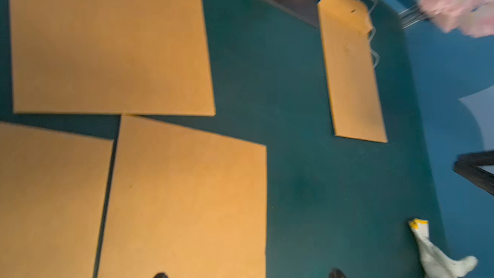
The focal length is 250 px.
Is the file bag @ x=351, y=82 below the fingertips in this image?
No.

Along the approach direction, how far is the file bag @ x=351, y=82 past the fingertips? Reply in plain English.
39.8 cm from the fingertips.

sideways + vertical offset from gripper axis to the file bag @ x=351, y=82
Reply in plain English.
It's 19.3 cm right and 4.8 cm down.

